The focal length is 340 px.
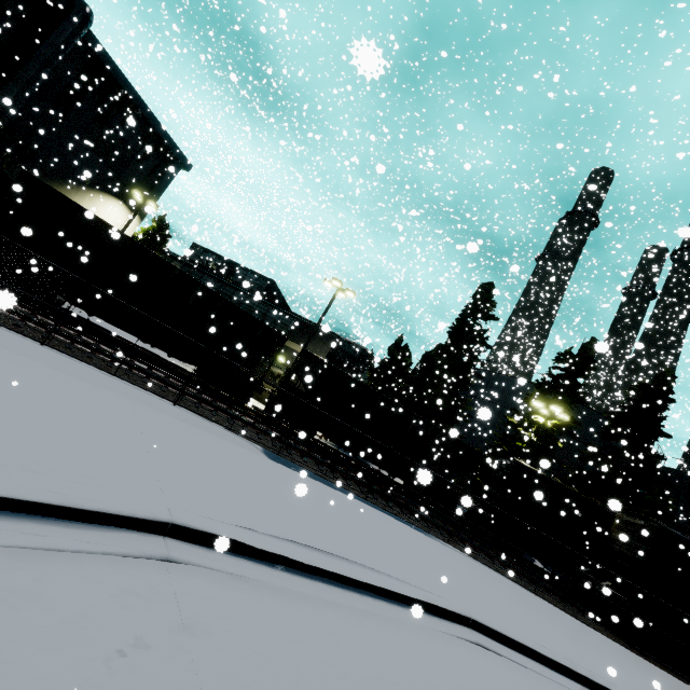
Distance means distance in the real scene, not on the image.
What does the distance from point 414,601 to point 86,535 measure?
589cm

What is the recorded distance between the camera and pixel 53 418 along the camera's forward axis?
17.8ft

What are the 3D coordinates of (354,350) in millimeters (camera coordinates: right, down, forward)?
(923, 597, 34750)

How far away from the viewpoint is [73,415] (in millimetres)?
5973

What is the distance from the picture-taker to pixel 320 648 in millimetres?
4172

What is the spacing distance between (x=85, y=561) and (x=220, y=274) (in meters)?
34.7

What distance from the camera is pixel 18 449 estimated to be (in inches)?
166

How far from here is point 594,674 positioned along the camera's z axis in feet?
25.8

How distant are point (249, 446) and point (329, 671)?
8.78 metres

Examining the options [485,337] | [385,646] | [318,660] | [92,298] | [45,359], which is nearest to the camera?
[318,660]

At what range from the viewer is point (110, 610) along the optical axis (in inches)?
123

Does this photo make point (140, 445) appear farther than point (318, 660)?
Yes

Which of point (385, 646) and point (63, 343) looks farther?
point (63, 343)

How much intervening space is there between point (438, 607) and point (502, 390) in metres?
29.0

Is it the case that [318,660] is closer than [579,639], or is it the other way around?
[318,660]

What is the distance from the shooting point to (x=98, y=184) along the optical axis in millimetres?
27641

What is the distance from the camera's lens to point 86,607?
3033 millimetres

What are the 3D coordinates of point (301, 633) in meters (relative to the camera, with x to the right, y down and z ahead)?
(-0.54, 3.55, 4.25)

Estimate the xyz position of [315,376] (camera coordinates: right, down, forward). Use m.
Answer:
(-1.61, 1.73, 18.72)

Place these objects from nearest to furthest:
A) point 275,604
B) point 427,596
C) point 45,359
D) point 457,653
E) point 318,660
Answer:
point 318,660 → point 275,604 → point 457,653 → point 427,596 → point 45,359

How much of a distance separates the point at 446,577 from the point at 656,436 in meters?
25.1

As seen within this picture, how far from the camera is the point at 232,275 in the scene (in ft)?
115

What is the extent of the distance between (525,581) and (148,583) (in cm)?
1581
